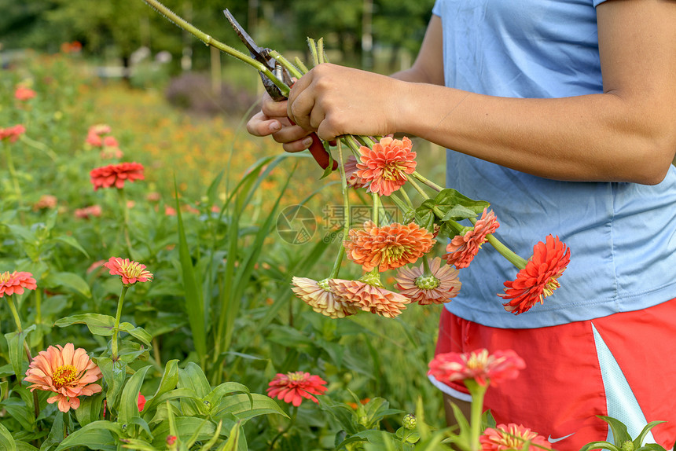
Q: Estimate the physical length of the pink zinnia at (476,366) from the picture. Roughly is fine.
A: 3 inches.
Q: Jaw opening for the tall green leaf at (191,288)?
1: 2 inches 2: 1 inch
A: 2
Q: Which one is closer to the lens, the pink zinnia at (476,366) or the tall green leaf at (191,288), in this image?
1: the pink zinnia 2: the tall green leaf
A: 1
